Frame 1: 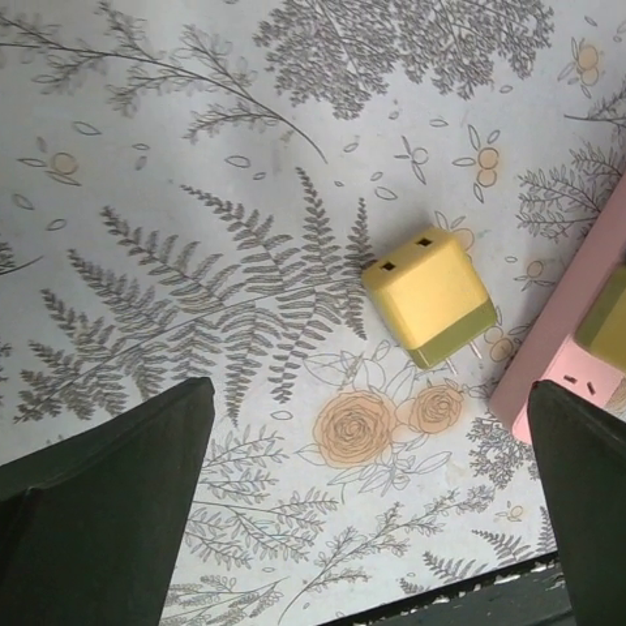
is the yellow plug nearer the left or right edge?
Right.
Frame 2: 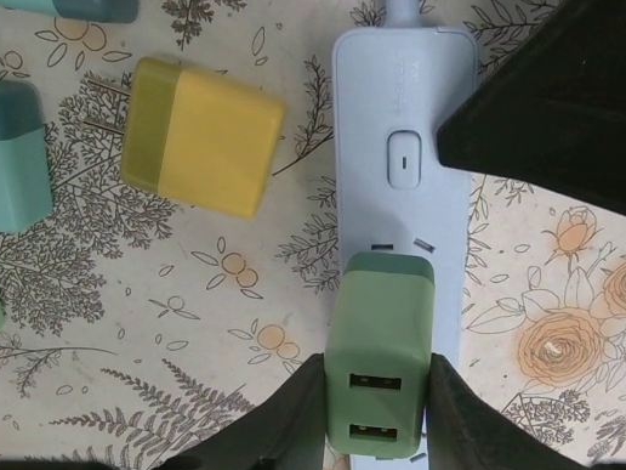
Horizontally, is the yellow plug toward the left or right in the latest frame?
Left.
